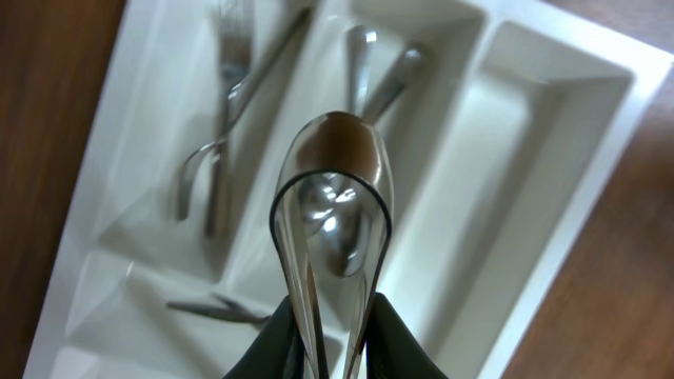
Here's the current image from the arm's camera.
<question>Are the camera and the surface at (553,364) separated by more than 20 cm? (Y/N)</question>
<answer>Y.</answer>
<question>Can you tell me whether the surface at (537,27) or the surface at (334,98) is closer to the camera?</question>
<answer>The surface at (537,27).</answer>
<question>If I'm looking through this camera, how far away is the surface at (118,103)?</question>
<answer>22.5 cm.</answer>
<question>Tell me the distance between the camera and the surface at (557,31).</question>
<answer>21.5 cm.</answer>
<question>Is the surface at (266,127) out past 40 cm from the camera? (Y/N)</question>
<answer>N.</answer>
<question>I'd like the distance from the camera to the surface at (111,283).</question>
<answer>28.3 cm.</answer>
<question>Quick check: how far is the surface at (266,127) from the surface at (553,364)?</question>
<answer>32.7 cm.</answer>
